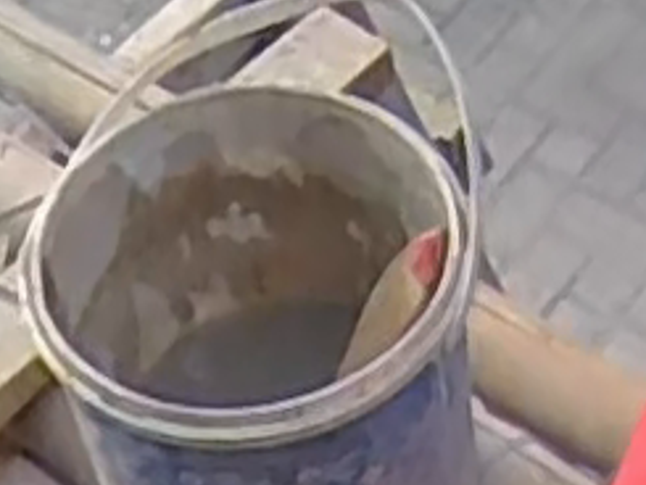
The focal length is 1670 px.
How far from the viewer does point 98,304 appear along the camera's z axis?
2.403 feet

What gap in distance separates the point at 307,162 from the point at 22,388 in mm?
185

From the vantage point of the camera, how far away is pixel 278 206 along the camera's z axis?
2.474 ft

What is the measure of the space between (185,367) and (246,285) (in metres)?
0.058

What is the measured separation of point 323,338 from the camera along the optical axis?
812 mm

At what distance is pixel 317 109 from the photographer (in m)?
0.708

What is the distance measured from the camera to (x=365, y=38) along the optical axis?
2.901 ft

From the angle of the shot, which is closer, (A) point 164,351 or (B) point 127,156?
(B) point 127,156

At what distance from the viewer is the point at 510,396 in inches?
32.85

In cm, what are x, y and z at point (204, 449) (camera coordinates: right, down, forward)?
(-4.4, 7.7, 62.1)

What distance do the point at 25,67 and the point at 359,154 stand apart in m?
0.343

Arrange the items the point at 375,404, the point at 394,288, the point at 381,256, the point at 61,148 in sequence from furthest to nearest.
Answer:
the point at 61,148 > the point at 381,256 > the point at 394,288 > the point at 375,404

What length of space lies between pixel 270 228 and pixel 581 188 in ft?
5.724

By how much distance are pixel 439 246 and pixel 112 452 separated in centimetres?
15.4

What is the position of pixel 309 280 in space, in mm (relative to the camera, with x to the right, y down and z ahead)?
(-6, 18, 788)

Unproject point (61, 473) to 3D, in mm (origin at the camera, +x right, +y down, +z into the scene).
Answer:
(-129, 114, 834)

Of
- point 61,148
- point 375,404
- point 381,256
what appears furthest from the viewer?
point 61,148

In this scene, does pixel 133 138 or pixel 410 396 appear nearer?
pixel 410 396

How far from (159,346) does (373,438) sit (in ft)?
0.643

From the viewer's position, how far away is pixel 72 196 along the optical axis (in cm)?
70.4

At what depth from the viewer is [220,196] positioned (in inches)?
29.39

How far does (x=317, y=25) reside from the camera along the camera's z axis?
0.870m

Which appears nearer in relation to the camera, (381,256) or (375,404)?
(375,404)
